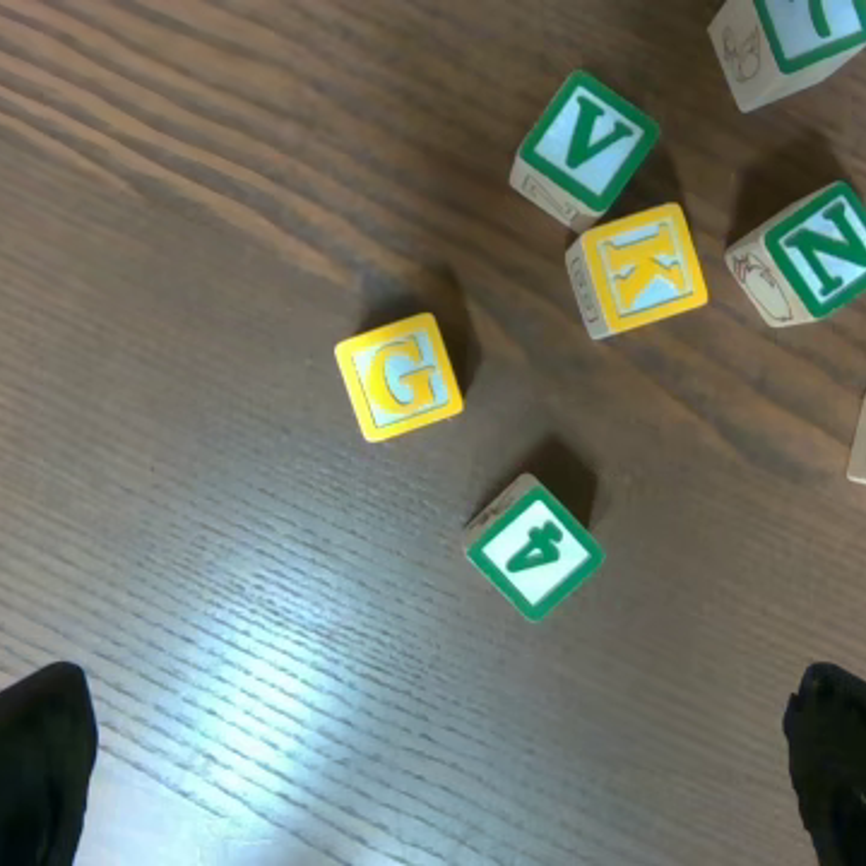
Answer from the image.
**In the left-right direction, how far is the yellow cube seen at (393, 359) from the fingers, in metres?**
left: 0.011

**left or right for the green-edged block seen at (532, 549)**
right

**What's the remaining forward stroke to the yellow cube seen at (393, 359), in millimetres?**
138

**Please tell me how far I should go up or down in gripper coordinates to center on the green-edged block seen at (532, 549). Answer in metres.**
down: 0.057

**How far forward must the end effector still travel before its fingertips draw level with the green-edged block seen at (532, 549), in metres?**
0.117

